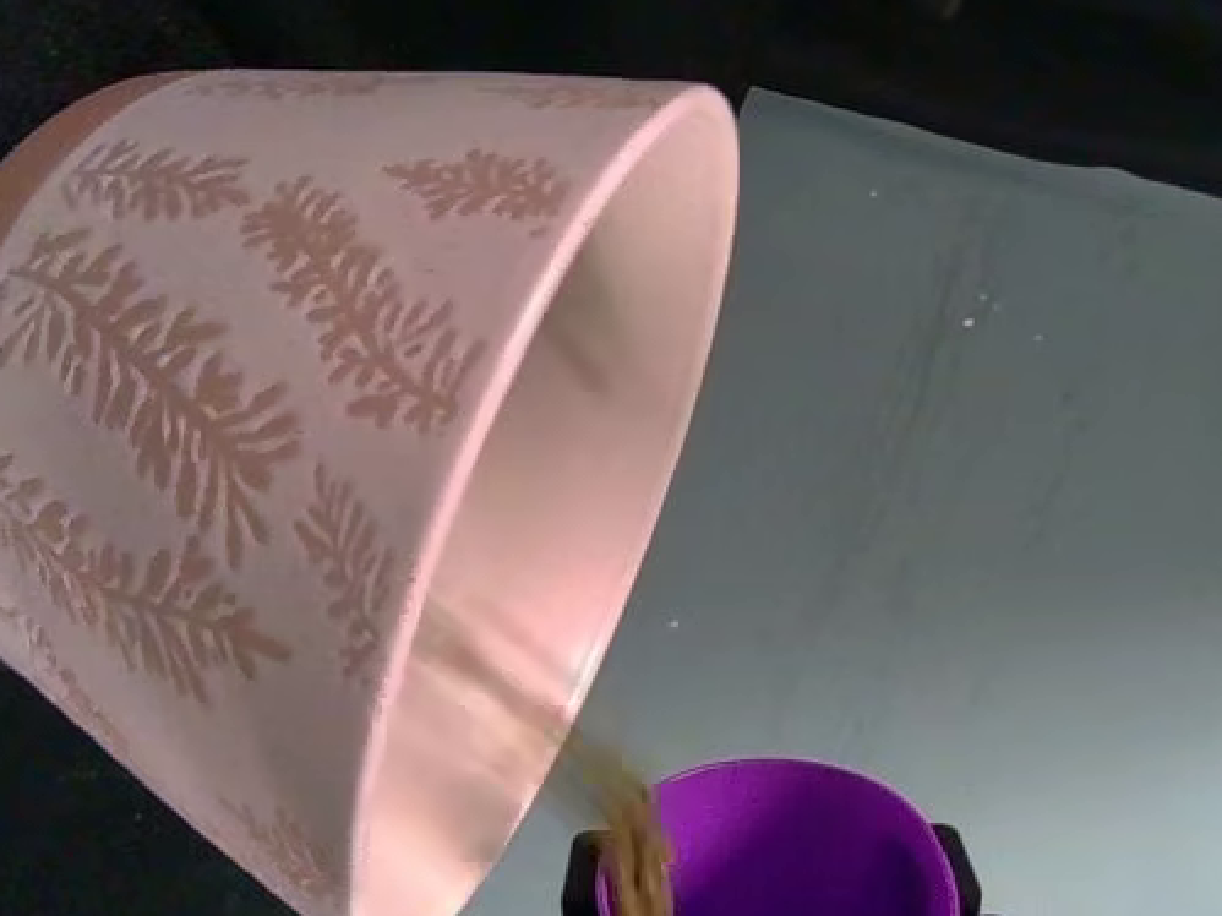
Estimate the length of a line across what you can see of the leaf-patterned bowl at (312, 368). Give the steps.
Physical size ≈ 9.3 cm
Opposite edges: (147, 779), (411, 75)
Apparent size = √((411 - 147)² + (779 - 75)²) = 752 px
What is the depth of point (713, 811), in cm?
16.1
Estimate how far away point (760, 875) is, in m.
0.164
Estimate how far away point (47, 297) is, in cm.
10.8
